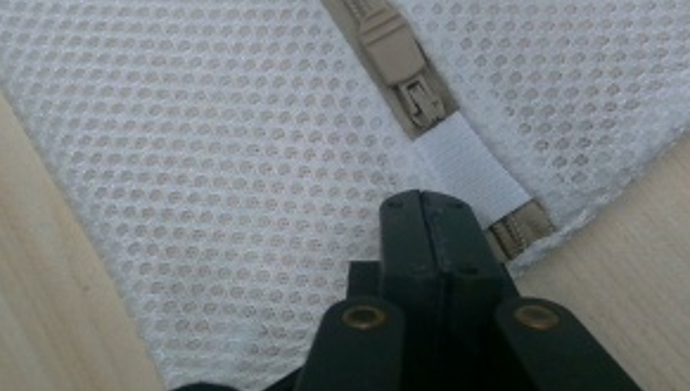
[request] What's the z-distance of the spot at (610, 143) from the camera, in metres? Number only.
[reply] 0.110
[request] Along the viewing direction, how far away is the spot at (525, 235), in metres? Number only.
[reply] 0.109
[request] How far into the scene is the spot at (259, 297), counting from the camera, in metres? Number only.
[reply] 0.110
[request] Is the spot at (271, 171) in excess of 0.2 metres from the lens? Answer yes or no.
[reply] no
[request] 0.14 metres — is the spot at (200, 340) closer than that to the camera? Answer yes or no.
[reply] yes
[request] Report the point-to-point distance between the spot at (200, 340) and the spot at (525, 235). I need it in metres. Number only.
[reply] 0.074
